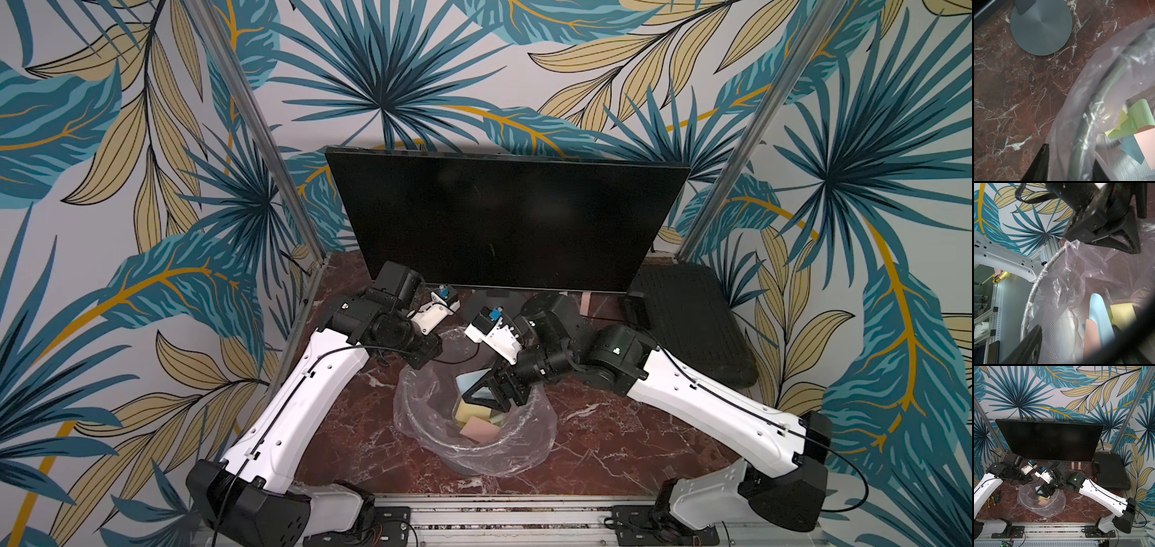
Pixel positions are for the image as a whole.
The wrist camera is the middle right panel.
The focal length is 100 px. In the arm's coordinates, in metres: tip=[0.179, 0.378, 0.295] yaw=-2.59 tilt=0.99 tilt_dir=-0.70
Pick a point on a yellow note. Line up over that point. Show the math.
Yellow note: pixel (1123, 314)
Spot straight below the gripper: (1113, 326)
Offset right in the picture ≈ 0.039 m
Offset up in the picture ≈ 0.027 m
Picture right, in the arm's axes = (cos(yaw), sin(yaw)) = (cos(-2.59), sin(-2.59)) = (-0.852, -0.524)
Picture up, in the arm's axes = (-sin(yaw), cos(yaw)) = (0.524, -0.852)
Move = offset right × picture right + offset up × picture up = 0.039 × (-0.852, -0.524) + 0.027 × (0.524, -0.852) = (-0.019, -0.043) m
New position = tip + move = (0.179, 0.378) + (-0.019, -0.043) = (0.160, 0.335) m
Distance to move = √((-0.019)² + (-0.043)²) = 0.047 m
Lined up before moving (within 0.02 m)? 0.047 ≥ 0.02, so no
